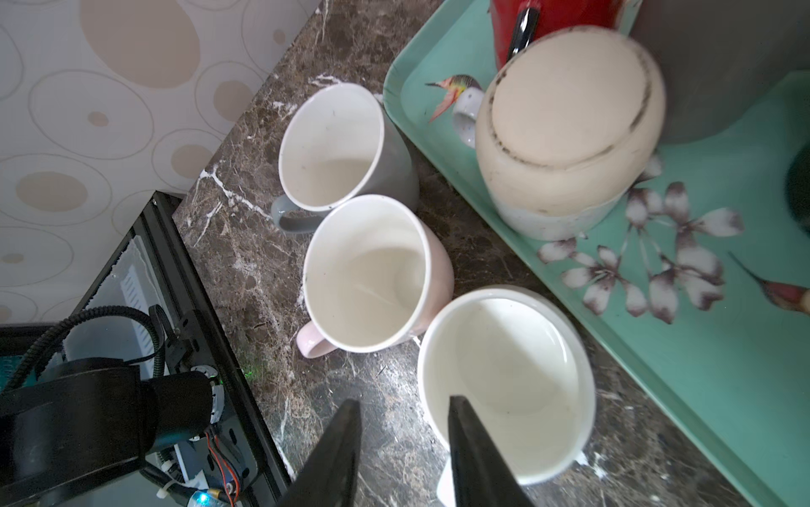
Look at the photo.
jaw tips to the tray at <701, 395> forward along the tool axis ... 4.9 centimeters
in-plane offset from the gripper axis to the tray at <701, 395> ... 17.6 centimeters to the right, 5.8 centimeters down
